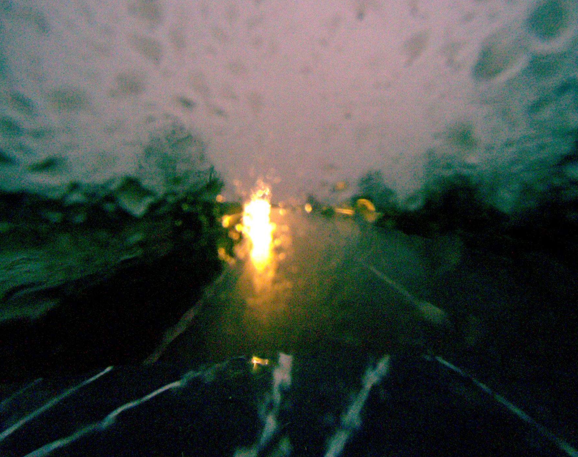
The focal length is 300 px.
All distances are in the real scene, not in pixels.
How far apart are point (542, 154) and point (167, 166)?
2644 centimetres

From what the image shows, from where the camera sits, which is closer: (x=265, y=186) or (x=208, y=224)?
(x=265, y=186)

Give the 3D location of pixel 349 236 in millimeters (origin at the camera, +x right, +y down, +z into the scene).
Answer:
(2652, 313, 13111)

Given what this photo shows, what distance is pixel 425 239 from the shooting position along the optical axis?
1176 centimetres

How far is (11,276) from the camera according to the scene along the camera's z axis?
1684 centimetres

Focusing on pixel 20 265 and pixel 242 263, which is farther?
pixel 20 265

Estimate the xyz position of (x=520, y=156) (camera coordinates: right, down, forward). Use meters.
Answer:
(21.28, -6.70, 27.00)

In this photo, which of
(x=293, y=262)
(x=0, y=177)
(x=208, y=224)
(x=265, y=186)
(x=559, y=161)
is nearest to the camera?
(x=293, y=262)

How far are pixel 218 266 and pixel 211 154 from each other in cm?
1201

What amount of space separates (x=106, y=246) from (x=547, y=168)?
4222 cm

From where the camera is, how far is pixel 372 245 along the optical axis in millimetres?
10505

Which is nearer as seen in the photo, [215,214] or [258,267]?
[258,267]

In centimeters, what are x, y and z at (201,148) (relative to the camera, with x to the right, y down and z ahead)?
(-591, -548, 1975)

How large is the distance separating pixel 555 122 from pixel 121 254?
117 feet

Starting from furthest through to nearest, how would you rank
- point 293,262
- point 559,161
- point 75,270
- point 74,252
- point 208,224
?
point 208,224, point 74,252, point 559,161, point 75,270, point 293,262

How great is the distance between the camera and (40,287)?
14.1m

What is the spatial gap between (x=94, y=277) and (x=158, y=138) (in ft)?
29.4

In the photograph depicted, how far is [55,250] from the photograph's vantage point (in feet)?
95.4

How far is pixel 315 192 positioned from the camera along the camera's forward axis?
6464 cm

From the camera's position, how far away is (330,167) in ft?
8.95

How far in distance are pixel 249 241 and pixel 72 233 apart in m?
52.7

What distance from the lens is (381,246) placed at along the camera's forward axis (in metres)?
10.1

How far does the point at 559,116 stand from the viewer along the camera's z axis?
23550 millimetres
